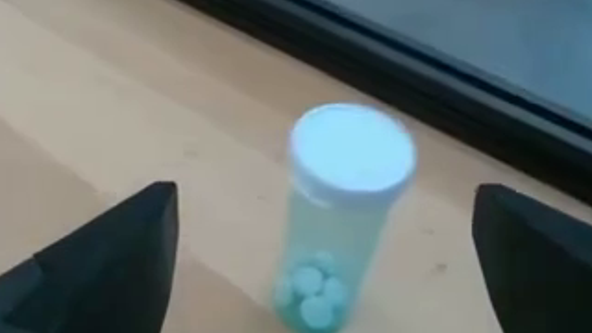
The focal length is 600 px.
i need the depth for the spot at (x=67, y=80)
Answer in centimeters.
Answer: 22.1 cm
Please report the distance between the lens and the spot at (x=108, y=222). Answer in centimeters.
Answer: 8.6 cm
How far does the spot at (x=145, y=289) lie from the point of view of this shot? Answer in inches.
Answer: 3.4 in
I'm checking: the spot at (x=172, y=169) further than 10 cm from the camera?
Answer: yes
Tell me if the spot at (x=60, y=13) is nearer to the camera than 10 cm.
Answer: no
